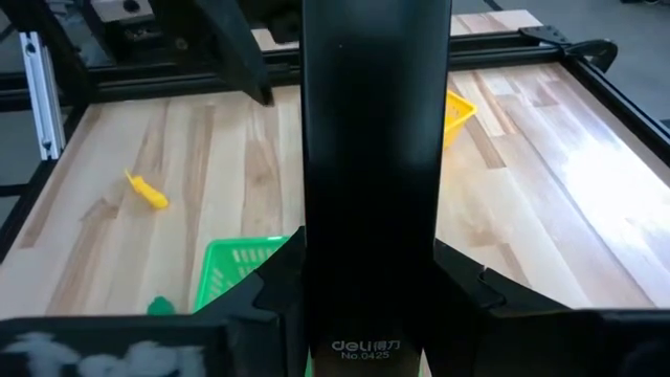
Could you estimate how far the spot at pixel [466, 270] is from the camera (cm)? Round it. Don't use digits. seven centimetres
which one is more distant the spot at pixel [125, 250] or the spot at pixel [199, 303] the spot at pixel [125, 250]
How far do you reckon the spot at pixel [45, 201] is from the spot at pixel [125, 250] (cm)? Round it. Don't use digits. thirteen centimetres
In the actual world, the spot at pixel [651, 145] is how far from the spot at pixel [466, 270] (cm)? Round it. Don't use digits. fifty centimetres
Checking: how far is the spot at pixel [651, 145] from my camera right now (cm)? Round it. Don't use digits. forty-two centimetres
